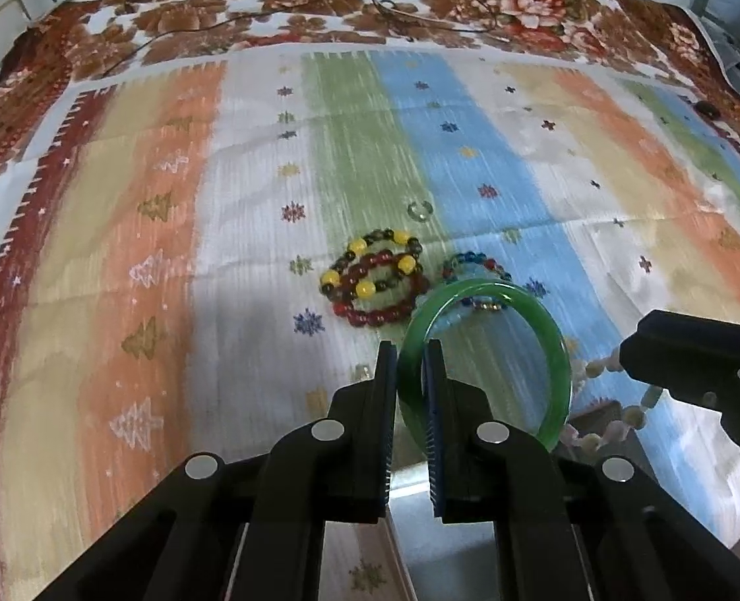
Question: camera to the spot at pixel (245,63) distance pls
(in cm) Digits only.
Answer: 51.2

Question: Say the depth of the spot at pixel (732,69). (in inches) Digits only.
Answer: 28.3

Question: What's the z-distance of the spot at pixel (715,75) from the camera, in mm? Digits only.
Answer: 723

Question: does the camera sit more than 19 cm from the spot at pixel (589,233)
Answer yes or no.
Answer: yes

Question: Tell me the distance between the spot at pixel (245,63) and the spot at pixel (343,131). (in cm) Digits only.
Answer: 24.3

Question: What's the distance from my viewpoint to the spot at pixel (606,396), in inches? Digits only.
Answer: 10.4

